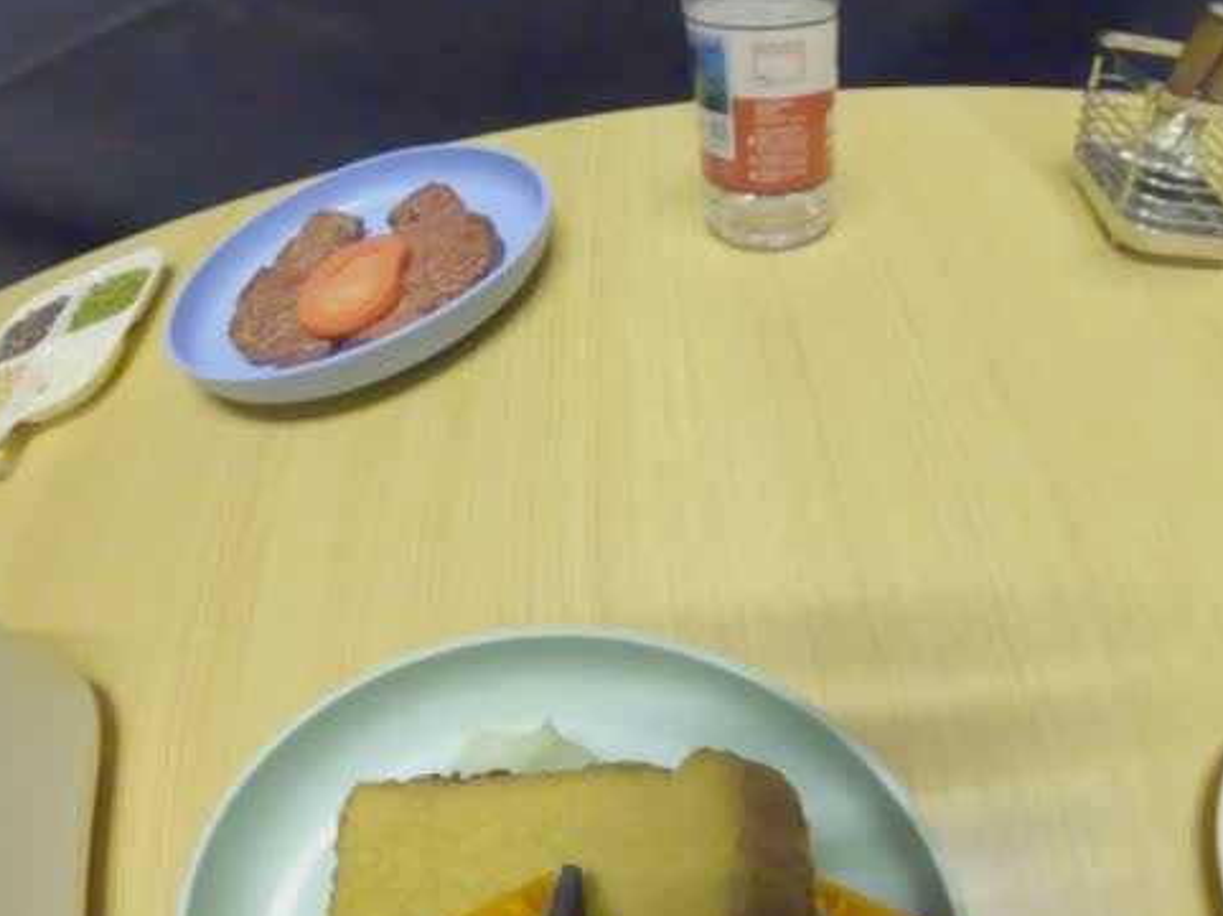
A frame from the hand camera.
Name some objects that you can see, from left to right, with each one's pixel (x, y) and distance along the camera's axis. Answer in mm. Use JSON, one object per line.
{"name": "brown meat patty", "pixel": [265, 326], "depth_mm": 353}
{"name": "tomato slice", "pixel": [357, 286], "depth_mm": 346}
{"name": "brown meat patty", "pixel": [451, 248], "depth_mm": 369}
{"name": "blue plate", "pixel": [497, 184], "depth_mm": 401}

